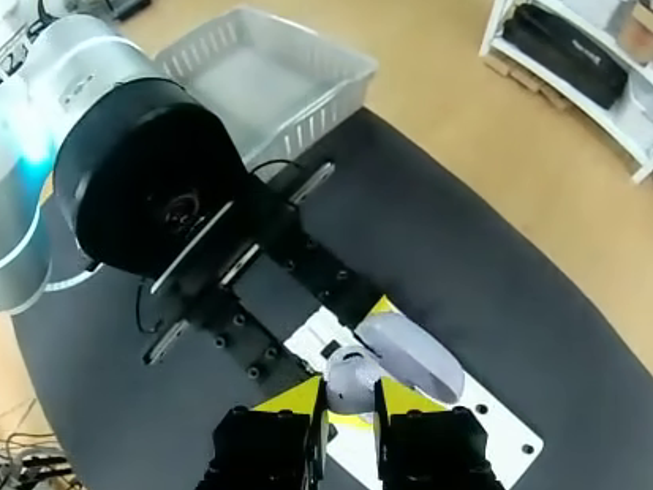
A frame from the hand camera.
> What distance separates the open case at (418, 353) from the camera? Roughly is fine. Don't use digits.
Twelve centimetres
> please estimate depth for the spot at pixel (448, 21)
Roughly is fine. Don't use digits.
One hundred seventy-one centimetres
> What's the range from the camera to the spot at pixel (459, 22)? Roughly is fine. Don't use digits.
One hundred seventy-one centimetres
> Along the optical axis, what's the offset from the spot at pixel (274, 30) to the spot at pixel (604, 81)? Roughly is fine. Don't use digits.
Sixty-four centimetres
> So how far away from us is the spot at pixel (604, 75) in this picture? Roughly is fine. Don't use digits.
One hundred eleven centimetres
